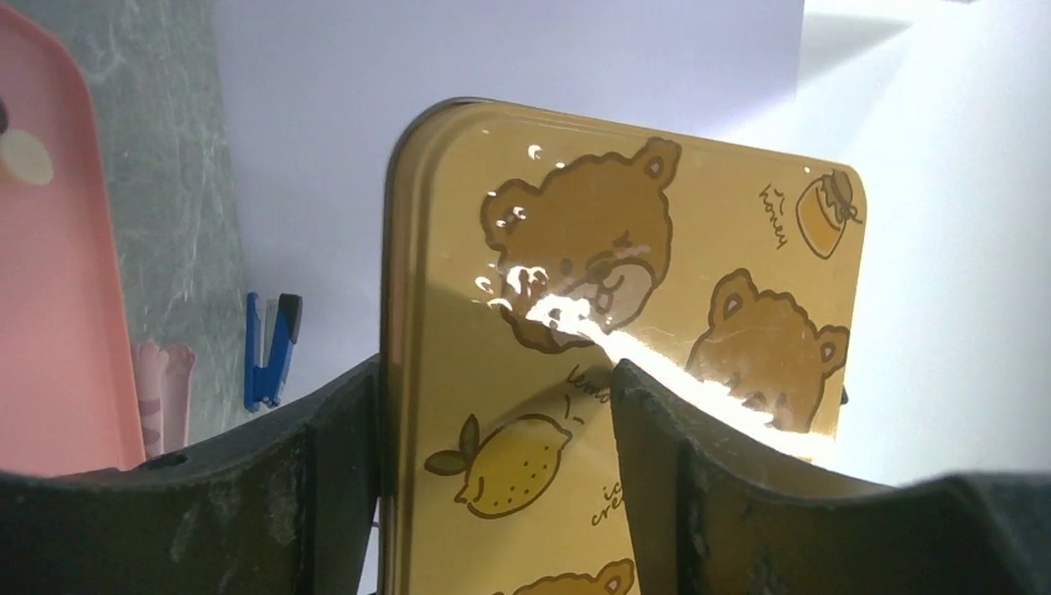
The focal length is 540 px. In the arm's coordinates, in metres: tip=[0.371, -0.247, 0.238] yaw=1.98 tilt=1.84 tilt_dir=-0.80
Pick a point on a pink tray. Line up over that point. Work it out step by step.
Pink tray: at (71, 433)
Going straight down, the gripper lands at: (502, 363)
Error right in the image ~ -0.163 m
Error up in the image ~ 0.129 m (as if seen from straight overhead; perspective puts the point's pixel below the landing spot)
Image right, in the arm's axes = (cos(yaw), sin(yaw)) = (cos(1.98), sin(1.98)) = (-0.398, 0.917)
Image up, in the arm's axes = (-sin(yaw), cos(yaw)) = (-0.917, -0.398)
Move = error right * image right + error up * image up = -0.163 * (-0.398, 0.917) + 0.129 * (-0.917, -0.398) = (-0.053, -0.201) m
New position = tip + move = (0.371, -0.247) + (-0.053, -0.201) = (0.318, -0.448) m
Length of the move = sqrt((-0.053)**2 + (-0.201)**2) = 0.208 m
Lined up already (within 0.02 m)? 0.208 >= 0.02, so no
